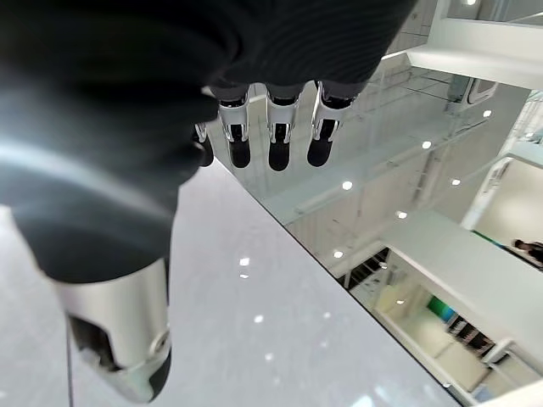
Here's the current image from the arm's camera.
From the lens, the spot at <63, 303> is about 2.7 inches away.
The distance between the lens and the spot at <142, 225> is 2.4 inches.
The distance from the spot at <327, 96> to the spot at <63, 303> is 5.0 inches.
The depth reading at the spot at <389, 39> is 3.0 inches.
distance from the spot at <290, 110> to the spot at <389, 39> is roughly 3.5 inches
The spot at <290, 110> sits 6.4 inches from the camera.
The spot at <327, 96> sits 4.9 inches from the camera.
